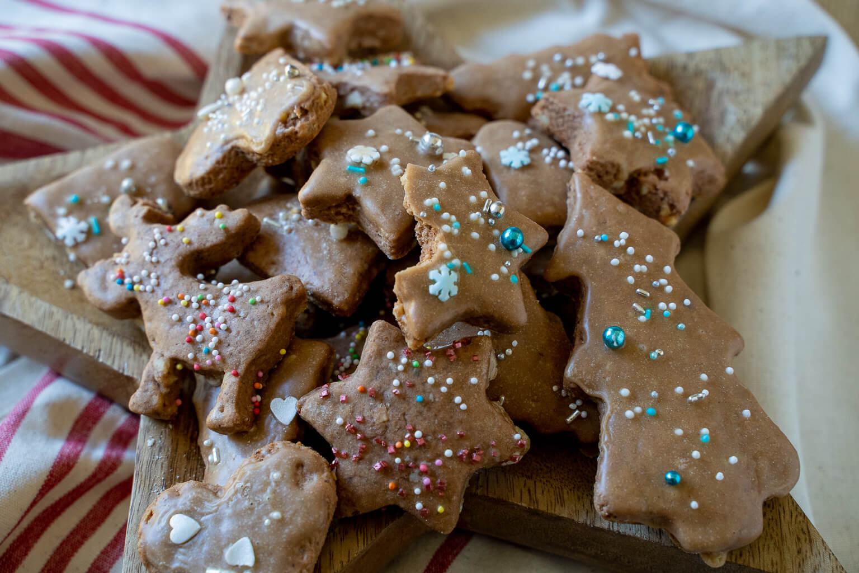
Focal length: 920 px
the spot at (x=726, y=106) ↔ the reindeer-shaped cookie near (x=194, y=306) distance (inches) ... 6.9
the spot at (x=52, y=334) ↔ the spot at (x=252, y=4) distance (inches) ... 4.5
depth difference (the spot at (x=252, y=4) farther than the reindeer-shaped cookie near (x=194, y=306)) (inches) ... 2.3
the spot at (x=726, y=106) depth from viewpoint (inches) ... 11.3
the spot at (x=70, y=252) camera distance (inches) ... 10.1
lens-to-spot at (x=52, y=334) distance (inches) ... 9.8
